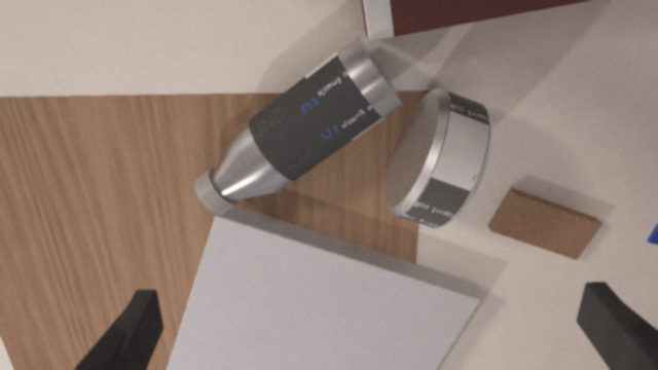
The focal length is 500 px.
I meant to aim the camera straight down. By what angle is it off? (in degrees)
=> 26°
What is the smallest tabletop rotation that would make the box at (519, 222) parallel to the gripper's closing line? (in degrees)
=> 21°
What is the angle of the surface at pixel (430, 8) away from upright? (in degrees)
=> 90°
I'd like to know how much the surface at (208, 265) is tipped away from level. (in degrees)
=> 0°
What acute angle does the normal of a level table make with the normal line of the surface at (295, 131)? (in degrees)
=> 16°
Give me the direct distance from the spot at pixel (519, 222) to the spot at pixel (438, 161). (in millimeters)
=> 138 mm
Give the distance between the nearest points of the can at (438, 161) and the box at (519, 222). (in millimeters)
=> 62 mm
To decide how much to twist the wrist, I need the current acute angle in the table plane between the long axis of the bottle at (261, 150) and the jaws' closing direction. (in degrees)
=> 37°
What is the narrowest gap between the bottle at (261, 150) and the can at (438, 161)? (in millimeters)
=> 13 mm
